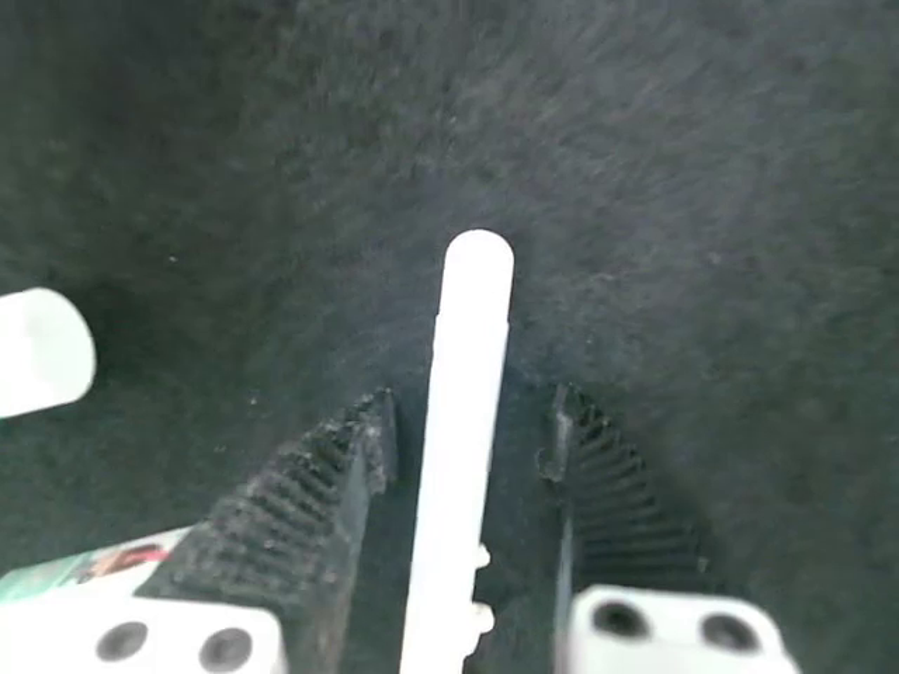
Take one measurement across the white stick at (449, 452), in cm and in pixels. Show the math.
Physical span ≈ 1.3 cm
Edges: (423, 450), (492, 456)
Apparent span = √((492 − 423)² + (456 − 450)²) = 69 px
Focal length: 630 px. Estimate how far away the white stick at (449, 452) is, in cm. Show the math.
Distance = focal length × physical span / apparent span = 630 × 1.3 / 69 = 11.9 cm
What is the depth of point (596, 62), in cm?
10.9
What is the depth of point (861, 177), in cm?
11.3
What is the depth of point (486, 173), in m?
0.11
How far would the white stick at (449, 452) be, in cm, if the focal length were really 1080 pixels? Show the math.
Distance = focal length × physical span / apparent span = 1080 × 1.3 / 69 = 20.3 cm
